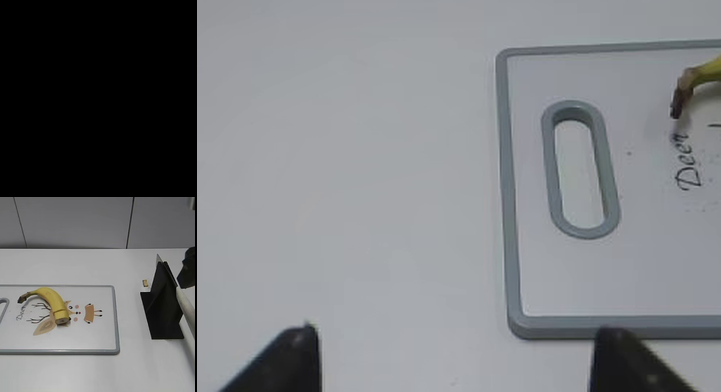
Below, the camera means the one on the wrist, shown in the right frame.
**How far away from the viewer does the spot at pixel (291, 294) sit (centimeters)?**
Roughly 39.6 centimeters

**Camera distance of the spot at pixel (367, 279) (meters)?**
Roughly 0.400 meters

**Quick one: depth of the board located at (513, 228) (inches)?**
Roughly 16.2 inches

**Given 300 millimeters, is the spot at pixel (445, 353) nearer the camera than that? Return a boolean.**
False

